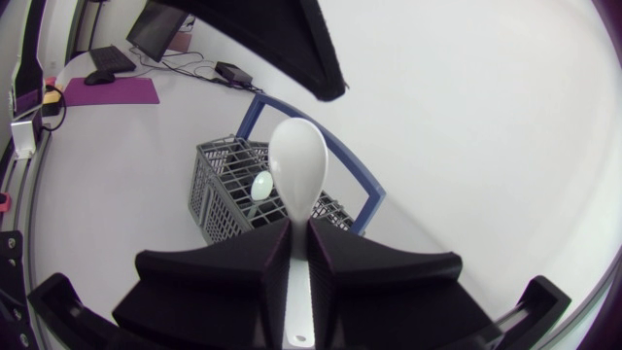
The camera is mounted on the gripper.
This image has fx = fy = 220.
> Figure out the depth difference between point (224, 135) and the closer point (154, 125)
121 millimeters.
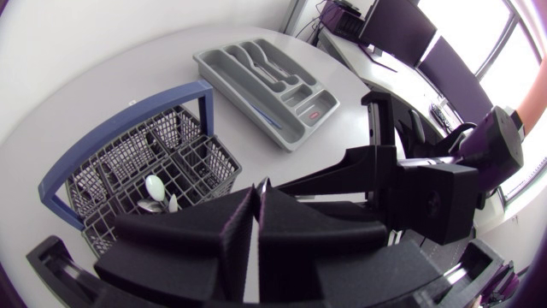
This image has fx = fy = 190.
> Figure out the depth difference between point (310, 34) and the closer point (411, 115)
530 millimeters.
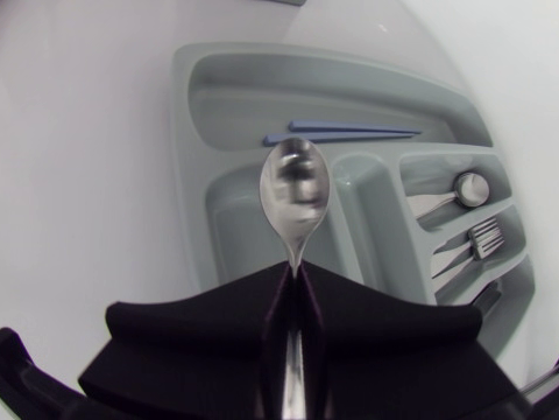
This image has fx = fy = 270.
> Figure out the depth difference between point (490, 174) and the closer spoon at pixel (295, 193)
156 millimeters.
